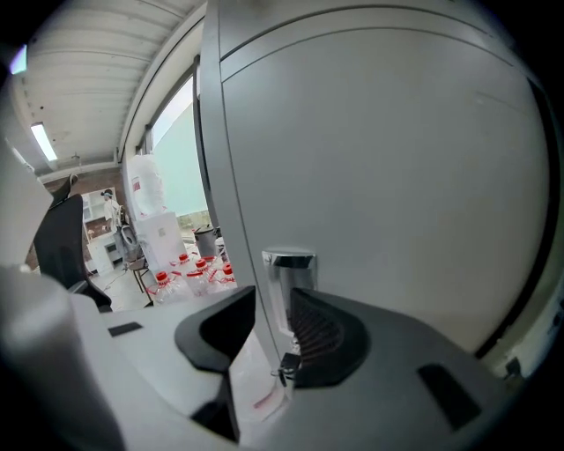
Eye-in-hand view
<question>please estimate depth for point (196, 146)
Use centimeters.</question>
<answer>Close to 100.4 cm.</answer>
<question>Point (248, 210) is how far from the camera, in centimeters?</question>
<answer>Around 10.5 cm.</answer>
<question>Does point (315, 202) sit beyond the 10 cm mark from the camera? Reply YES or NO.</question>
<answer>NO</answer>
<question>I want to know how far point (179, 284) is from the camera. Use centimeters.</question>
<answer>The camera is 66.0 cm from point (179, 284).</answer>
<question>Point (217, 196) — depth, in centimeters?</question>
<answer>Depth: 10.9 cm.</answer>
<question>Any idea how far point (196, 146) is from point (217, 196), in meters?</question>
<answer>~1.313 m</answer>
